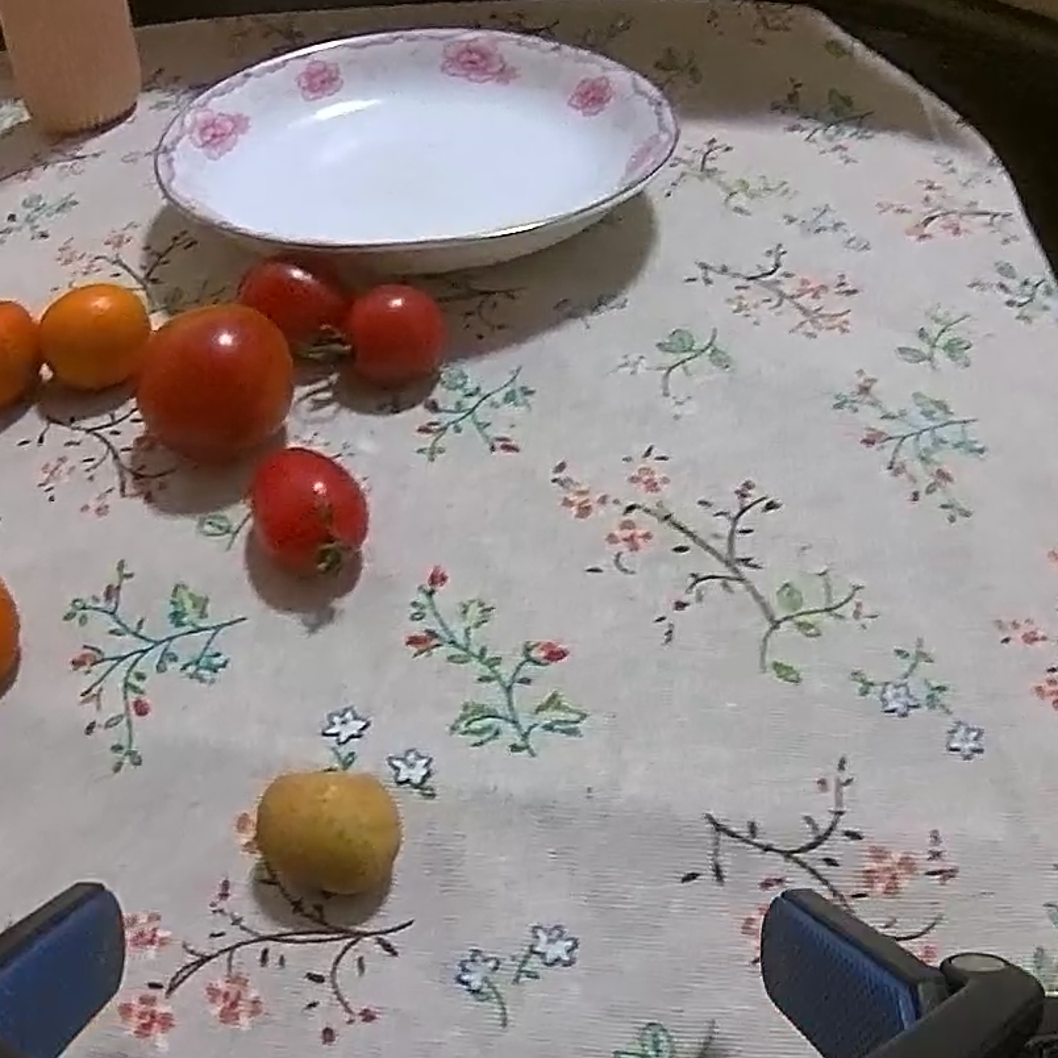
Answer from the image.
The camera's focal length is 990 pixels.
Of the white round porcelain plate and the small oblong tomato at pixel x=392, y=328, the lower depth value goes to the small oblong tomato.
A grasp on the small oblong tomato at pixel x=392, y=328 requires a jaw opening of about 0.026 m.
